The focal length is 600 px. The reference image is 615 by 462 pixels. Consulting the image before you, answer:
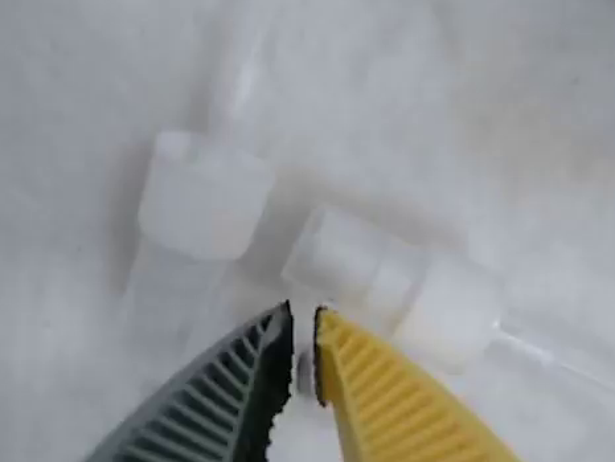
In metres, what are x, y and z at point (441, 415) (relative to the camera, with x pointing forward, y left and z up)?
(0.097, -0.022, -0.030)

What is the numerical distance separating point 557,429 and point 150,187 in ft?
0.368

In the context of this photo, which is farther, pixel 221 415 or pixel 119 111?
pixel 119 111

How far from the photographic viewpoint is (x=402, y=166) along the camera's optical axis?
0.134 metres

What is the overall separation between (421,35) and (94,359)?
10.8 centimetres

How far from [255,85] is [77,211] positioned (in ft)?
0.166

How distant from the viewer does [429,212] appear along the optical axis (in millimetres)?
136

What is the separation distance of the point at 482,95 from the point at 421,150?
0.057 feet

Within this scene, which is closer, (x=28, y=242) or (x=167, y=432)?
(x=167, y=432)

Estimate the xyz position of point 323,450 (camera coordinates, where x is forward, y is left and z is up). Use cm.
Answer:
(14.5, -0.4, -5.3)

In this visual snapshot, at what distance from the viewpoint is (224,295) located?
144 mm

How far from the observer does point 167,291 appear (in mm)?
143

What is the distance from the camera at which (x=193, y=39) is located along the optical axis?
12.9 centimetres

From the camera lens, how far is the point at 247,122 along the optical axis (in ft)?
0.438

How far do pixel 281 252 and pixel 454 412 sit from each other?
2.27 inches

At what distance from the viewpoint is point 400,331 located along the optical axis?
0.137 m

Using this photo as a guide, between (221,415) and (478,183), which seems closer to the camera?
(221,415)

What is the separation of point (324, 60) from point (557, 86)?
2.01 inches

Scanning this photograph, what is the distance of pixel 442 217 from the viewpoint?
0.446ft

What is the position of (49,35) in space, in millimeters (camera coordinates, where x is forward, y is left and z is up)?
(132, 55, 42)

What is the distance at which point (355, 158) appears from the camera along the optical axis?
13.4 cm
